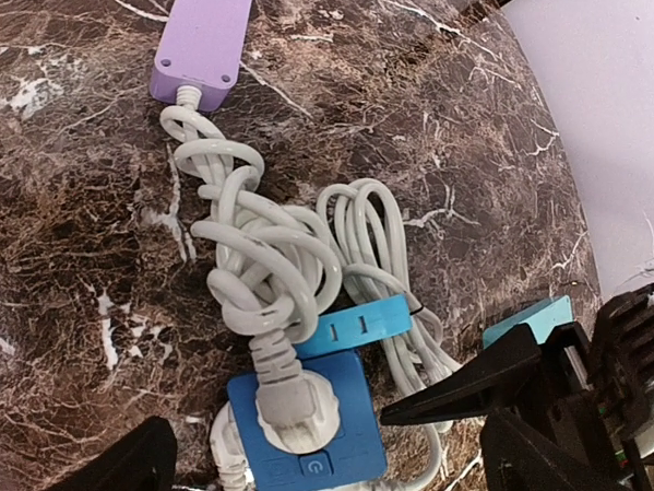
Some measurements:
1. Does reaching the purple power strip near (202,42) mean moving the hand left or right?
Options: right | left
left
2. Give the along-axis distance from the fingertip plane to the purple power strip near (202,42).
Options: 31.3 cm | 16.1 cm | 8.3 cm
16.1 cm
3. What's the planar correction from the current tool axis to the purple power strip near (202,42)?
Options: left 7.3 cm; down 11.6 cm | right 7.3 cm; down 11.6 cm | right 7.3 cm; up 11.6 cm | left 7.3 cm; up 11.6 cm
left 7.3 cm; up 11.6 cm
